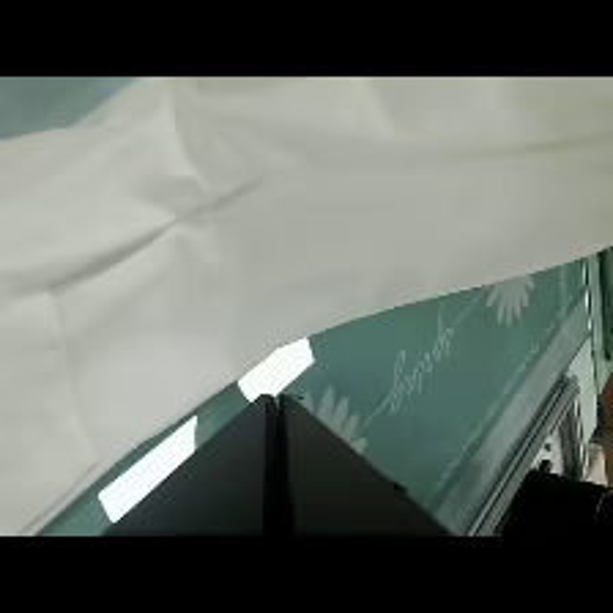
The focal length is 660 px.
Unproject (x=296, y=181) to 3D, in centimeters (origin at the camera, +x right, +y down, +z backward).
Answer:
(0.6, -7.5, -36.7)

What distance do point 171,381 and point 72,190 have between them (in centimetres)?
10.1

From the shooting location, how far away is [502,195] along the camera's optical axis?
49.6 cm

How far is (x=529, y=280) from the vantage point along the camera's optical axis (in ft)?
2.049

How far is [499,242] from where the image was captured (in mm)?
498

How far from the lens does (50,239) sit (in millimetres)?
263

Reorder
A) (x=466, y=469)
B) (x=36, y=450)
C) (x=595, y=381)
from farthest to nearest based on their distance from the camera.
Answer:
(x=595, y=381), (x=466, y=469), (x=36, y=450)

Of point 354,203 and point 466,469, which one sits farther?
point 466,469

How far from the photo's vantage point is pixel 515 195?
499 millimetres

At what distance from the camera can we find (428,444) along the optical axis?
0.508 meters

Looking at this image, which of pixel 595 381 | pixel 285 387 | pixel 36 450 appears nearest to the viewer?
pixel 36 450

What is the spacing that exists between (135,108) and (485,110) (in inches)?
12.06

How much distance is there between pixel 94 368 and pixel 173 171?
0.318ft

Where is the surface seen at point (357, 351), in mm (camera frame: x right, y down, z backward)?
(46, 22, -427)

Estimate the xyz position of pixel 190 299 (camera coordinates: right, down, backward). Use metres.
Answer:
(-0.046, -0.009, -0.320)

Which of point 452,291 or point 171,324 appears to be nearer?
point 171,324

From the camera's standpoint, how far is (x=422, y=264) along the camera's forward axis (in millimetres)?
466

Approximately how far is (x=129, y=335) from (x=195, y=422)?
2.42 inches

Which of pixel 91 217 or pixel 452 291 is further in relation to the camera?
pixel 452 291

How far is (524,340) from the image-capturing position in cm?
62.8

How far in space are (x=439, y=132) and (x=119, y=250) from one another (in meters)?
0.274

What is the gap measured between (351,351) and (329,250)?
7.0 centimetres

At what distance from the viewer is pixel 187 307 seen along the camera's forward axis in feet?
1.046
